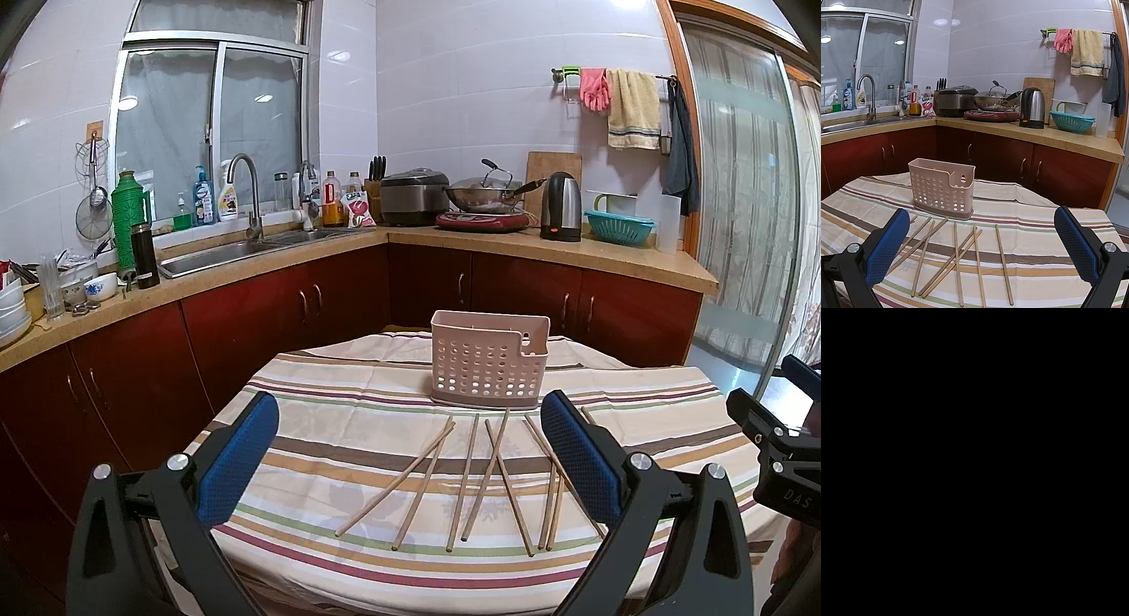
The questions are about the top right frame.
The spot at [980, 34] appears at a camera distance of 149.5 centimeters.
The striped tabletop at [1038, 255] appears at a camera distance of 34.7 centimeters.
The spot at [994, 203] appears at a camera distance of 56.9 centimeters.
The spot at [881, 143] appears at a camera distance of 93.9 centimeters.
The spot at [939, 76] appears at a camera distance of 181.1 centimeters.
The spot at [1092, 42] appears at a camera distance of 81.9 centimeters.
